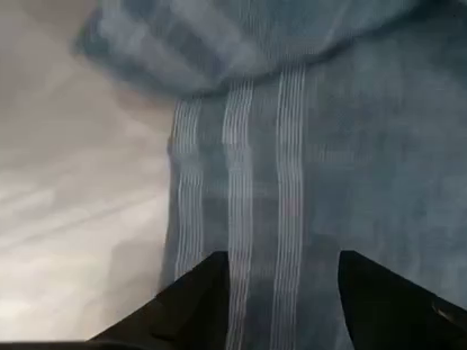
**Does the hand's line of travel pass the cloth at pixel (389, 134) at a distance of 2.7 centimetres or less?**
no

